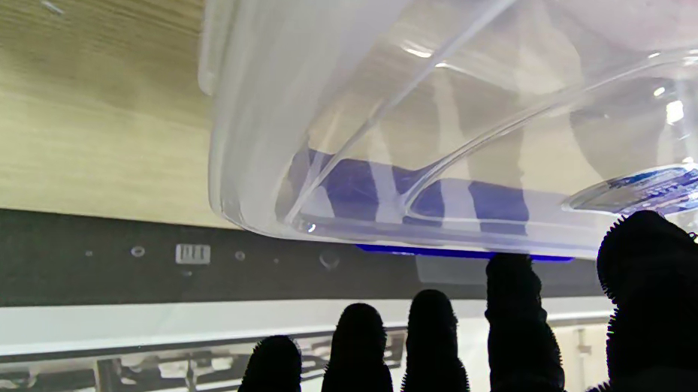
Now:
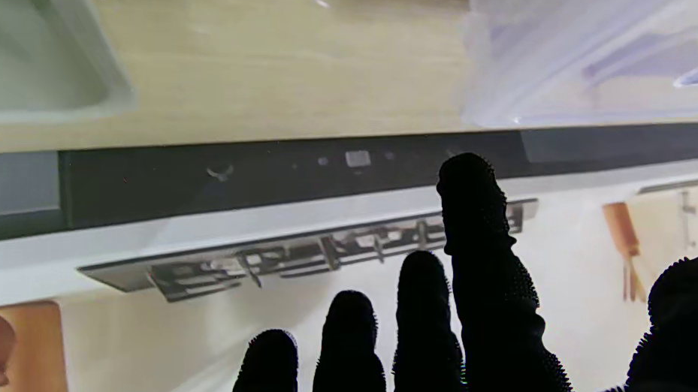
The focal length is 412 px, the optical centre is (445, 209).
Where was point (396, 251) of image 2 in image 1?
[218, 386]
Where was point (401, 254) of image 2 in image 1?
[225, 390]
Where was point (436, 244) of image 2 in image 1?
hidden
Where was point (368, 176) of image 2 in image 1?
[202, 280]
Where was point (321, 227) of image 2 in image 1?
[108, 345]
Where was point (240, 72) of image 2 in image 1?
out of view
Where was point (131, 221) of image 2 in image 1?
out of view
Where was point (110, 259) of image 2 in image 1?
out of view
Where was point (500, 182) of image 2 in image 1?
[381, 301]
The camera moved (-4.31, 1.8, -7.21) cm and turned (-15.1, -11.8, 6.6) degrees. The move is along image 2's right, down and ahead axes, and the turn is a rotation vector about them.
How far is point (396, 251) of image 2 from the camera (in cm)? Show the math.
In image 1: (218, 386)
Lens distortion: small
With the camera's turn undone = (218, 386) rotated by (15.1, 11.8, -6.6) degrees = (343, 276)
Shift in x = 343 - 396 = -53 px
Pixels from centre = 343 - 445 = -102 px
Depth = (focal length · move right - pixels from centre · move ahead) / shift = (412 · (-4.31) - (-102) · (-7.21)) / (-53) = (-1775.72 - 735.42) / (-53) = -2511.14 / (-53) = 47.4 cm
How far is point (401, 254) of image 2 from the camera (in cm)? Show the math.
In image 1: (225, 390)
Lens distortion: small
With the camera's turn undone = (225, 390) rotated by (15.1, 11.8, -6.6) degrees = (349, 279)
Shift in x = 349 - 401 = -52 px
Pixels from centre = 349 - 445 = -96 px
Depth = (focal length · move right - pixels from centre · move ahead) / shift = (412 · (-4.31) - (-96) · (-7.21)) / (-52) = (-1775.72 - 692.16) / (-52) = -2467.88 / (-52) = 47.5 cm
